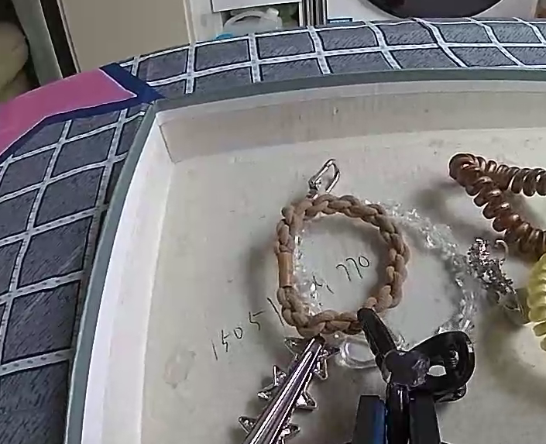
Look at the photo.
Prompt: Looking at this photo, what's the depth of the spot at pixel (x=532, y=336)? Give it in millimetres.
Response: It's roughly 136 millimetres from the lens.

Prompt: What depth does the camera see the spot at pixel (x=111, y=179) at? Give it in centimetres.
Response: Roughly 23.8 centimetres from the viewpoint.

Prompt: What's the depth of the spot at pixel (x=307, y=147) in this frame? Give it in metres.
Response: 0.225 metres, roughly.

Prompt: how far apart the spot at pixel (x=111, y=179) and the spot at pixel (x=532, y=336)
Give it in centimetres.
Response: 20.6 centimetres or so.

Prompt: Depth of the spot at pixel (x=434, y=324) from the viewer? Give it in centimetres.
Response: Looks like 14.5 centimetres.

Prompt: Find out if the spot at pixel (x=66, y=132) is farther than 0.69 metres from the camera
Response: no

